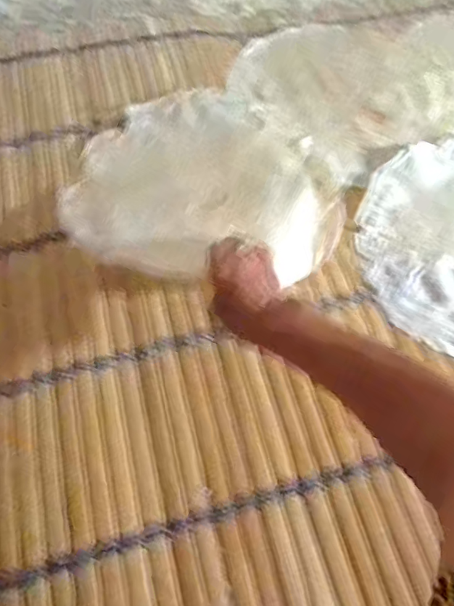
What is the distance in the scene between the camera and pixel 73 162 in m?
0.629

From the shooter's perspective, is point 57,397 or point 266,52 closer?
point 57,397

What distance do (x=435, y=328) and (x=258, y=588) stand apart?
1.065 ft

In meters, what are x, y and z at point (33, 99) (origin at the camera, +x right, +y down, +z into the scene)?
(-0.277, -0.290, 0.680)

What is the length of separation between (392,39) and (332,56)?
0.117m

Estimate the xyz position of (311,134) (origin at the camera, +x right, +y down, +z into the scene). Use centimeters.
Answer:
(12.0, -23.8, 67.2)

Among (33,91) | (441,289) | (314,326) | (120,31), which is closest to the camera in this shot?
(314,326)

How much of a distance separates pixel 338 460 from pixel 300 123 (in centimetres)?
46.5

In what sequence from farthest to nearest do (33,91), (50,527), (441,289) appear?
(33,91), (441,289), (50,527)

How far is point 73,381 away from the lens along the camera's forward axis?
496 mm

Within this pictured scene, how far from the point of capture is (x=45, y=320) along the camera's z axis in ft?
1.755

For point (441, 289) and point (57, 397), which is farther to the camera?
point (441, 289)

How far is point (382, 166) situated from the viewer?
2.100 ft

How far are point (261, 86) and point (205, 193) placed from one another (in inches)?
9.28

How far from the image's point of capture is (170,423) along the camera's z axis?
1.571 ft

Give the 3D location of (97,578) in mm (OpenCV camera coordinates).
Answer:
(-113, 241, 416)

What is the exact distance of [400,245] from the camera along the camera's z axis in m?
0.588

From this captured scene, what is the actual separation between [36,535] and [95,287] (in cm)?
25.8

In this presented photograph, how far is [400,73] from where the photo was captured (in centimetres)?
75.1

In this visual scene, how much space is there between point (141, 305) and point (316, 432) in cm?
23.4

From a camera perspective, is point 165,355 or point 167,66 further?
point 167,66

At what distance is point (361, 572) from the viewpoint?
0.415 metres

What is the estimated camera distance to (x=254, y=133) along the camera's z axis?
65.7cm
